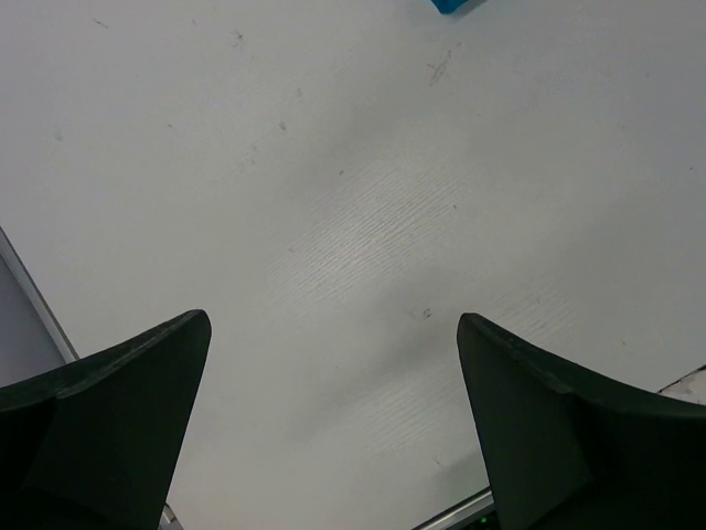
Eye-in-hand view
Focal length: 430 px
From the viewpoint of this photo, the spot at (614, 133) is 0.307m away.
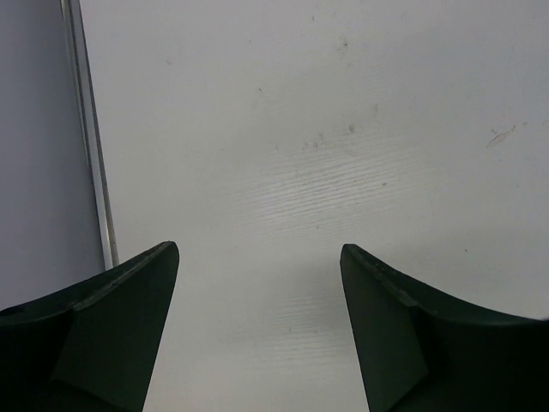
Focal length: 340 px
From the viewpoint of this photo, the spot at (504, 66) is 0.298m away.
